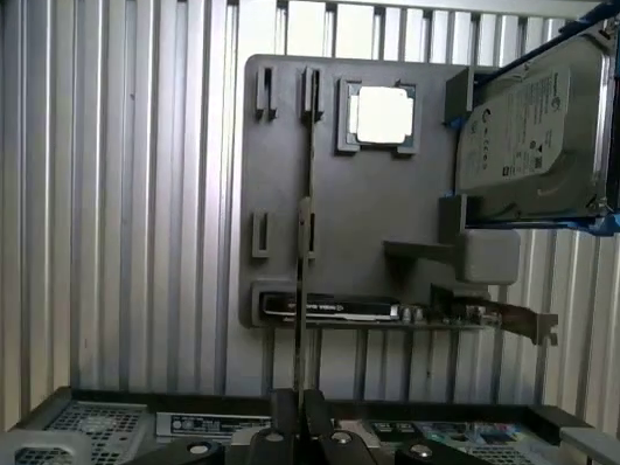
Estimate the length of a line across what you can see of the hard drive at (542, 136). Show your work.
True size ≈ 10.0 cm
Opposite edges: (542, 53), (544, 221)
Size in the image = √((544 − 542)² + (221 − 53)²) = 168 px
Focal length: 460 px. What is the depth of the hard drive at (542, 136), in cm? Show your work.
Depth = focal length × true size ÷ size in the image = 460 × 10.0 ÷ 168 = 27.4 cm
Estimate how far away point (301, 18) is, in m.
0.364
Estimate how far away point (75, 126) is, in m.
0.363
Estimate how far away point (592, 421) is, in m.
0.404
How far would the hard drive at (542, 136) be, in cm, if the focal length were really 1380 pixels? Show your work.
Depth = focal length × true size ÷ size in the image = 1380 × 10.0 ÷ 168 = 82.1 cm
